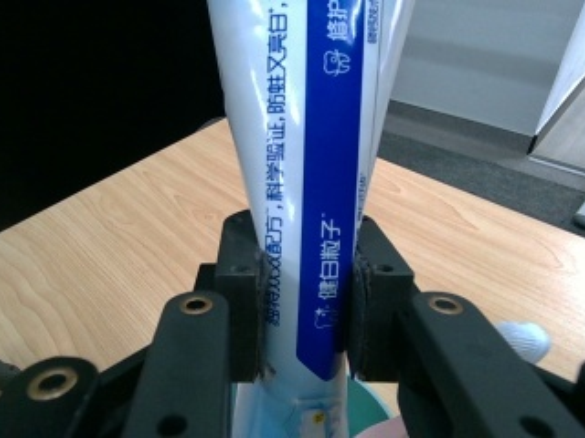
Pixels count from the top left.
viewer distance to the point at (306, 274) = 8.0 cm
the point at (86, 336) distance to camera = 31.3 cm
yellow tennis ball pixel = not in view
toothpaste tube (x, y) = (313, 183)
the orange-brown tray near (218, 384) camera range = not in the image
